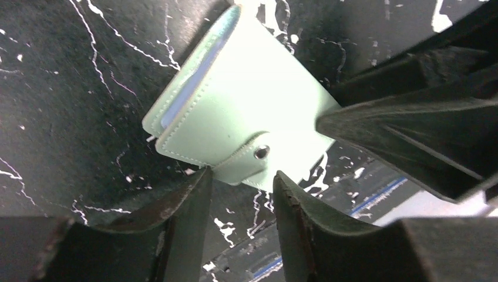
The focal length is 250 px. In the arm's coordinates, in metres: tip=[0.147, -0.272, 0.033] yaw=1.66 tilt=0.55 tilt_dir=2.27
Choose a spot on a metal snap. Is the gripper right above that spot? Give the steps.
Metal snap: pixel (262, 151)
Going straight down, the gripper lands at: (238, 171)
Error right in the picture ≈ 0.014 m
Error up in the picture ≈ 0.011 m
Picture right, in the arm's axes = (cos(yaw), sin(yaw)) = (cos(1.66), sin(1.66)) = (-0.089, 0.996)
Picture up, in the arm's axes = (-sin(yaw), cos(yaw)) = (-0.996, -0.089)
Move = error right × picture right + error up × picture up = 0.014 × (-0.089, 0.996) + 0.011 × (-0.996, -0.089) = (-0.012, 0.013) m
Target = tip + move = (0.147, -0.272) + (-0.012, 0.013) = (0.135, -0.259) m
Length of the move = √((-0.012)² + 0.013²) = 0.018 m
Lined up (within 0.02 m)? 0.018 < 0.02, so yes
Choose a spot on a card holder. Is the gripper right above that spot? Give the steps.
Card holder: pixel (235, 106)
Going straight down, the gripper lands at: (238, 171)
Error right in the picture ≈ -0.001 m
Error up in the picture ≈ 0.042 m
Picture right, in the arm's axes = (cos(yaw), sin(yaw)) = (cos(1.66), sin(1.66)) = (-0.089, 0.996)
Picture up, in the arm's axes = (-sin(yaw), cos(yaw)) = (-0.996, -0.089)
Move = error right × picture right + error up × picture up = -0.001 × (-0.089, 0.996) + 0.042 × (-0.996, -0.089) = (-0.042, -0.005) m
Target = tip + move = (0.147, -0.272) + (-0.042, -0.005) = (0.105, -0.277) m
Length of the move = √((-0.042)² + (-0.005)²) = 0.042 m
Lined up (within 0.02 m)? 0.042 ≥ 0.02, so no
